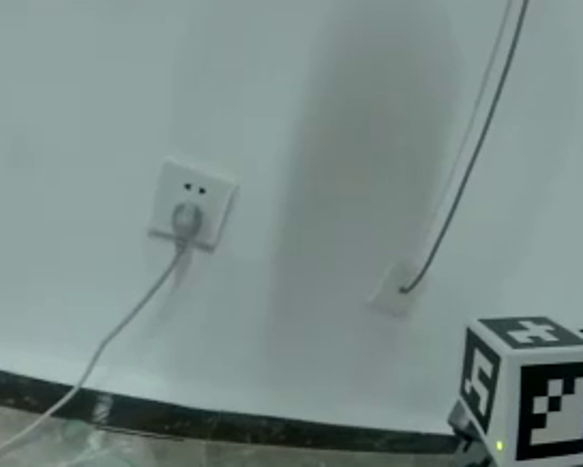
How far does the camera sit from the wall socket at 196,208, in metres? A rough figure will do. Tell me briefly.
The wall socket at 196,208 lies at roughly 0.41 metres from the camera.

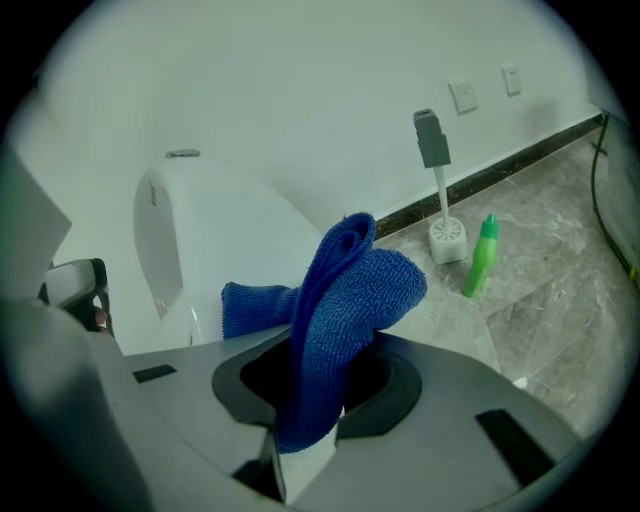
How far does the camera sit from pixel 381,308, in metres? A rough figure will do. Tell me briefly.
Pixel 381,308 lies at roughly 0.07 metres from the camera.

